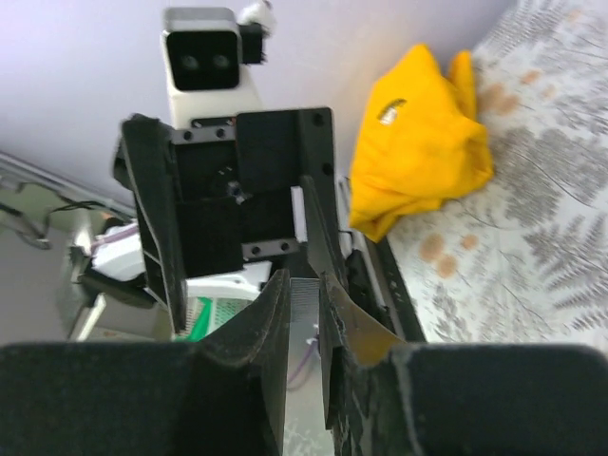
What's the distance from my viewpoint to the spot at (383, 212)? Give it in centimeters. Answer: 52.6
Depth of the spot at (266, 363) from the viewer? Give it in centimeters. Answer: 6.4
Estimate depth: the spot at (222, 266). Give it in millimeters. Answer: 239
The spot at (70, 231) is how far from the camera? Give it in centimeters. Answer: 80.7
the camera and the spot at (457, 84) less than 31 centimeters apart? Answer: No
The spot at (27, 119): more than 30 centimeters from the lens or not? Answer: Yes
